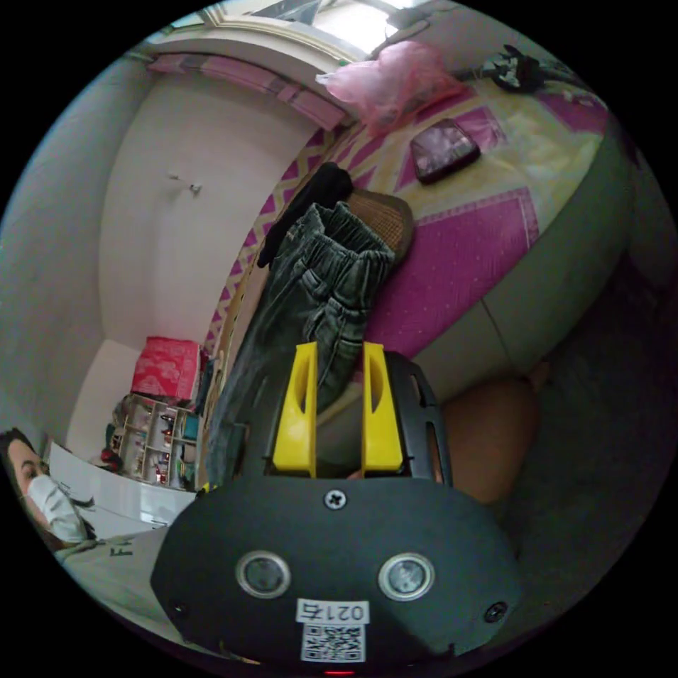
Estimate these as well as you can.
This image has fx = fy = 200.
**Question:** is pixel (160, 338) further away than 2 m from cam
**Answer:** yes

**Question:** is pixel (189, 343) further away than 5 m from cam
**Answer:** no

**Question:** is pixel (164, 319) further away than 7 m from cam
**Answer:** no

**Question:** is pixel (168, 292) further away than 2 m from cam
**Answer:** yes

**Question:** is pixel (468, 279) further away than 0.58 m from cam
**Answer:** no

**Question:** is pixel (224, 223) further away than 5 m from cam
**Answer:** no

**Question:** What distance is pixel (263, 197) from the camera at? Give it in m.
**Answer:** Pixel (263, 197) sits about 2.11 m away.

